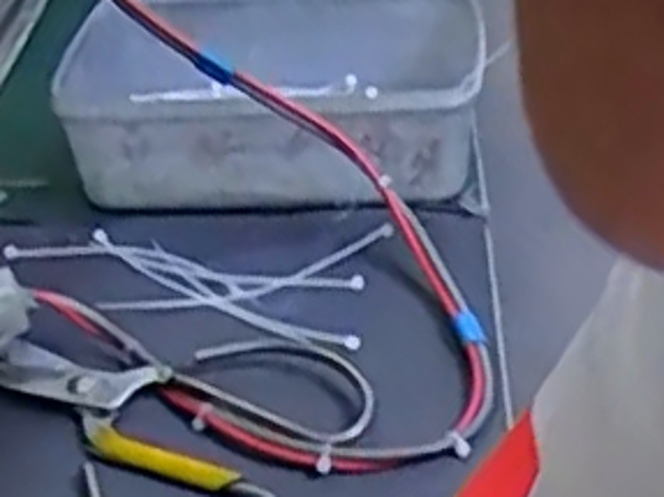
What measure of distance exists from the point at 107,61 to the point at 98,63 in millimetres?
10

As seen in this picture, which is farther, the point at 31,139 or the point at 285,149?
the point at 31,139

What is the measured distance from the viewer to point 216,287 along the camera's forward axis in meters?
0.66

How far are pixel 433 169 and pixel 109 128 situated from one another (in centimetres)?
16.7

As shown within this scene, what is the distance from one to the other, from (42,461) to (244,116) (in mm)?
215

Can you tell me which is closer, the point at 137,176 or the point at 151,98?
the point at 137,176

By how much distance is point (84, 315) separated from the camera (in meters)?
0.60

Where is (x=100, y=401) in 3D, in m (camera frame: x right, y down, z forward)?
(-0.098, 0.065, 0.574)

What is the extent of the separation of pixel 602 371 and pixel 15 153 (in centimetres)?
68.8

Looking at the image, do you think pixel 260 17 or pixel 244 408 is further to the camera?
pixel 260 17

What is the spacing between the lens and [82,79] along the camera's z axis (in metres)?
0.73

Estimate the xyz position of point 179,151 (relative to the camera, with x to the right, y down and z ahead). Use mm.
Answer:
(-79, -50, 701)

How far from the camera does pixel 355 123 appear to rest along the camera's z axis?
682 millimetres

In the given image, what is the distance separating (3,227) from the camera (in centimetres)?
72.6

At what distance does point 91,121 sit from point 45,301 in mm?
132

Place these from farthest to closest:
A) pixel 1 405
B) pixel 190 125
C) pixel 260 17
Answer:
pixel 260 17, pixel 190 125, pixel 1 405

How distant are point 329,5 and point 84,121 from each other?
183 millimetres

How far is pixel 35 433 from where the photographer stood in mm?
571

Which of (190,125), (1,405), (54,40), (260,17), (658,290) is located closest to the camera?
(658,290)

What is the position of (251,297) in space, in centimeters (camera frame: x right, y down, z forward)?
(-3.9, 2.3, 64.9)

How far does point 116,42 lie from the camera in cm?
80.5

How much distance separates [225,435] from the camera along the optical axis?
56.1 cm

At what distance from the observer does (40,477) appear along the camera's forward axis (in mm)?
550
